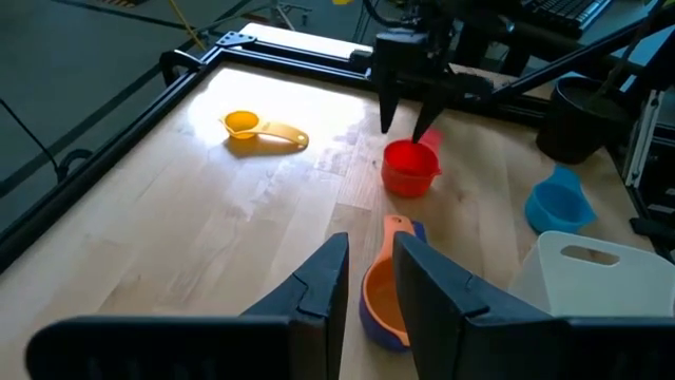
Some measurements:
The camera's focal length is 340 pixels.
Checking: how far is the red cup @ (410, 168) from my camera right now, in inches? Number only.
18.6
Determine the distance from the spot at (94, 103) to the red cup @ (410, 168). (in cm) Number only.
218.1
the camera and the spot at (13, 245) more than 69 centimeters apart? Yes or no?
no
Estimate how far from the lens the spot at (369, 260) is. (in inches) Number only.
15.5
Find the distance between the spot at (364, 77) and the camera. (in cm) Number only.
63.7
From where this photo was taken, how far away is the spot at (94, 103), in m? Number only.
1.957
